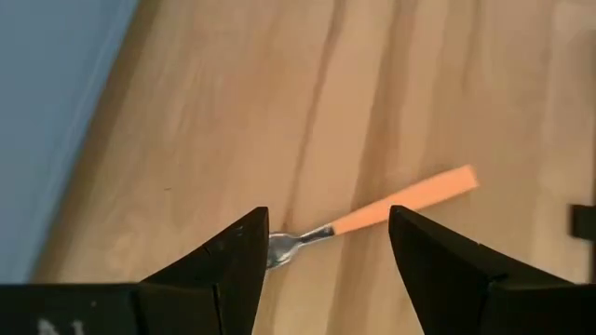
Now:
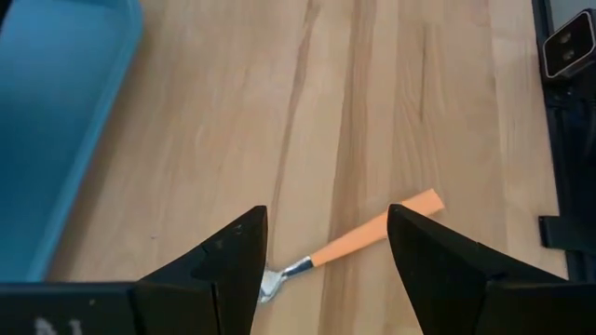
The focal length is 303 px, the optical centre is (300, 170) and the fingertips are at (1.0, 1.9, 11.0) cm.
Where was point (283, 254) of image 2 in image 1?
[302, 220]
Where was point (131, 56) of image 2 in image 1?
out of view
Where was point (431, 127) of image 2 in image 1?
[474, 99]
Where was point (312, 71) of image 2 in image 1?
[349, 23]
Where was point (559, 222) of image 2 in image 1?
[592, 213]
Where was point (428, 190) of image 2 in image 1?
[463, 166]
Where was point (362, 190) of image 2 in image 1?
[392, 161]
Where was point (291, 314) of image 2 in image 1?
[306, 280]
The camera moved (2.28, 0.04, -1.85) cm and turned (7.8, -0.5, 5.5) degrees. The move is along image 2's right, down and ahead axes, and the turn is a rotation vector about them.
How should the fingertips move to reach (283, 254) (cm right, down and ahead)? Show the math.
Same point in image 1: (302, 220)
Lens distortion: small
With the camera's turn undone = (302, 220) rotated by (-7.8, 0.5, -5.5) degrees = (312, 263)
Disparity in x = 312 - 283 = 29 px
Pixels from centre = 312 - 300 = 12 px
Depth = (focal length * move right - pixels from centre * move ahead) / disparity = (303 * 2.28 - 12 * (-1.85)) / 29 = (690.84 - (-22.2)) / 29 = 713.04 / 29 = 24.6 cm
Right of the camera = (x - centre x) * depth / focal length = (283 - 300) * 24.6 / 303 = -1.4 cm
Down from the camera = (y - centre y) * depth / focal length = (254 - 170) * 24.6 / 303 = 6.8 cm
Offset = (right, down, depth) - fingertips = (-1.4, 6.8, 24.6) - (1.0, 1.9, 11.0) = (-2.4, 4.9, 13.6) cm
Between the fingers? no
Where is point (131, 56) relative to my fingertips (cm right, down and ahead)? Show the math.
Same point in image 1: out of view, so can't triangulate
Estimated depth: about 27.4 cm
Right of the camera: about -15.5 cm
Down from the camera: about -10.5 cm
Offset = (right, down, depth) - fingertips = (-15.5, -10.5, 27.4) - (1.0, 1.9, 11.0) = (-16.5, -12.4, 16.4) cm
Between the fingers? no
